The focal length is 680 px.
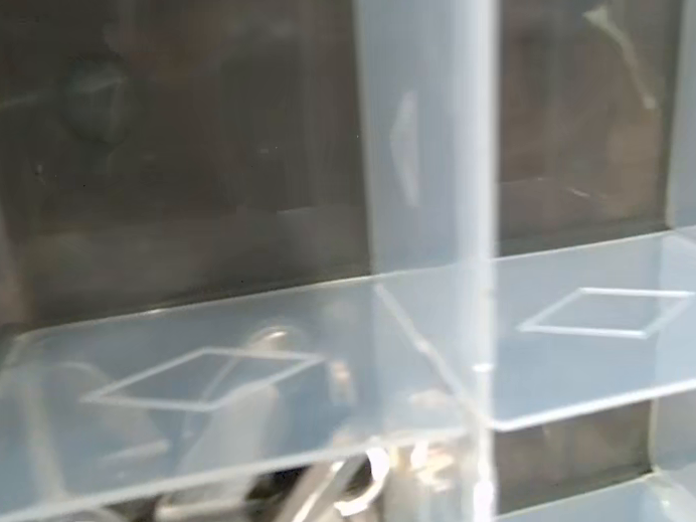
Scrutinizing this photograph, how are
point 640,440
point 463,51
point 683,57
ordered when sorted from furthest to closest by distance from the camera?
point 640,440 > point 683,57 > point 463,51

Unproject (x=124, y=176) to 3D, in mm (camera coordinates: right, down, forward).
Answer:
(-41, -15, 128)

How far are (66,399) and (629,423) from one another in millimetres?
137

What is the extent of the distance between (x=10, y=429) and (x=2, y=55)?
59 millimetres

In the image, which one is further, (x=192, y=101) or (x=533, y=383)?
(x=192, y=101)

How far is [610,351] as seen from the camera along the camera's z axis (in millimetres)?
109

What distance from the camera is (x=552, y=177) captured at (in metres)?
0.148

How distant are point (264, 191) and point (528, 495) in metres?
0.101

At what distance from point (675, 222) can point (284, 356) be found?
9.9cm

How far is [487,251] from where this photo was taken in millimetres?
85

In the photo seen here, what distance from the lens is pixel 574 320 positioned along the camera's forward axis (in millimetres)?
120

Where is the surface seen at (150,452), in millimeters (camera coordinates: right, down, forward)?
(-26, 23, 90)

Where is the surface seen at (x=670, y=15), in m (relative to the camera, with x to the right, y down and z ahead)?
(0.070, -0.050, 0.143)

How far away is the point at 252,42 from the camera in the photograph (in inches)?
4.92

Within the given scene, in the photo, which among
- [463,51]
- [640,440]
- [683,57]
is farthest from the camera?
[640,440]

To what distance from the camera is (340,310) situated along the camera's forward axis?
0.130 metres

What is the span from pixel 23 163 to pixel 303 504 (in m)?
0.075

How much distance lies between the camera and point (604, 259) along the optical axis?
0.476ft

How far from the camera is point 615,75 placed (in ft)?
0.475

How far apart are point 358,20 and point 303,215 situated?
0.037 metres

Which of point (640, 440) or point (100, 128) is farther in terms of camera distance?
point (640, 440)

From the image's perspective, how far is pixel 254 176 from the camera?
0.132m

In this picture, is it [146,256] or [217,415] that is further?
[146,256]
